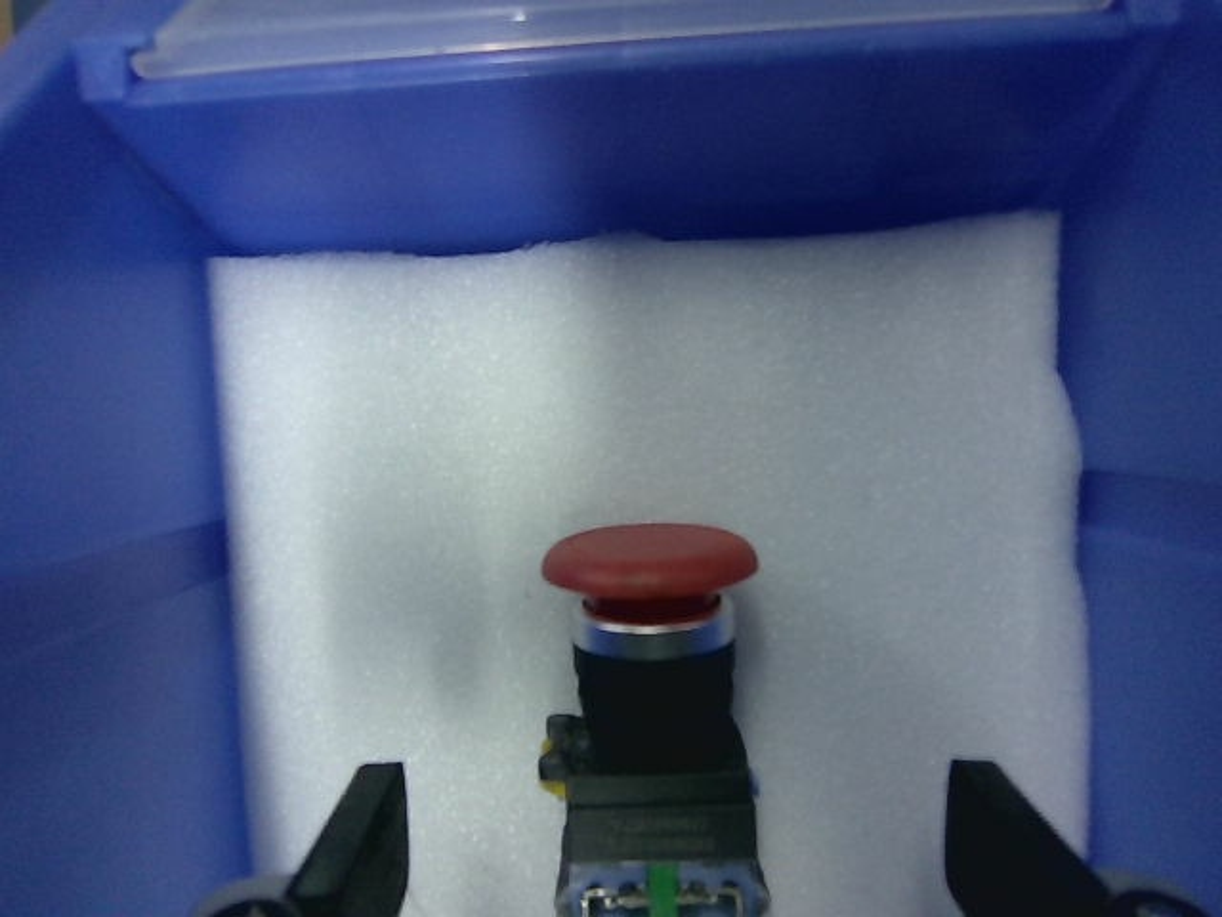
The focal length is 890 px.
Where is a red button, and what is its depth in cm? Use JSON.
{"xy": [655, 572], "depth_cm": 14.6}
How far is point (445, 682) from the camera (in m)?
0.184
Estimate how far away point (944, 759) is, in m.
0.182
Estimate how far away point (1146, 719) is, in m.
0.159
